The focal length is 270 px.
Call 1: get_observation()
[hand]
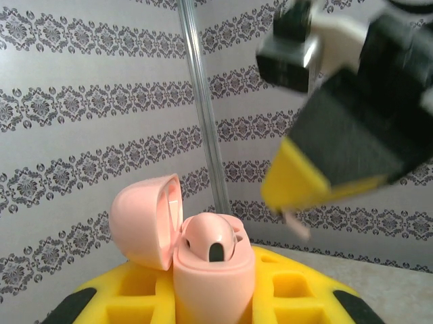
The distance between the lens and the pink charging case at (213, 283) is 2.6 inches.
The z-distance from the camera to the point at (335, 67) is 7.1 inches.
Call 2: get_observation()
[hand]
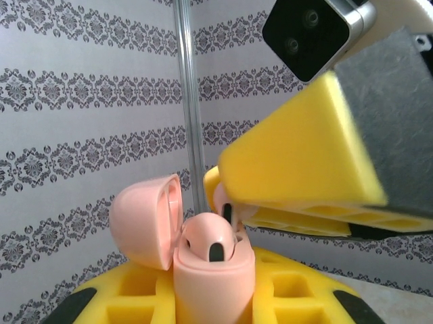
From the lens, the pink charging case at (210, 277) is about 2.2 inches away.
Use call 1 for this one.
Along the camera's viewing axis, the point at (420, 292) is 19.9 inches out.
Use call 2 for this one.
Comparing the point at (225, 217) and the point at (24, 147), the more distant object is the point at (24, 147).
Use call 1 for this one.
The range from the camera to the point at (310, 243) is 30.1 inches.
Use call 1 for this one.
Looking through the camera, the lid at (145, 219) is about 2.9 inches away.
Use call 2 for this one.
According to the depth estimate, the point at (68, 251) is 20.8 inches from the camera.
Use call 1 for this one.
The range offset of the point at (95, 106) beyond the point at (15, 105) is 4.6 inches.
